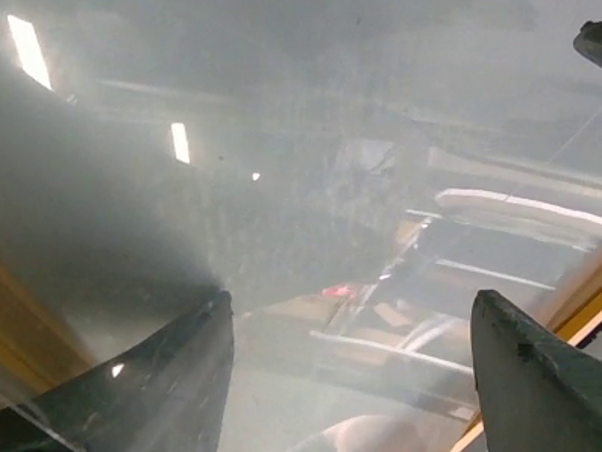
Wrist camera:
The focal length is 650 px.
[request] Is point x=97, y=308 nearer to the point the photo was taken from than point x=379, y=416?
[reply] Yes
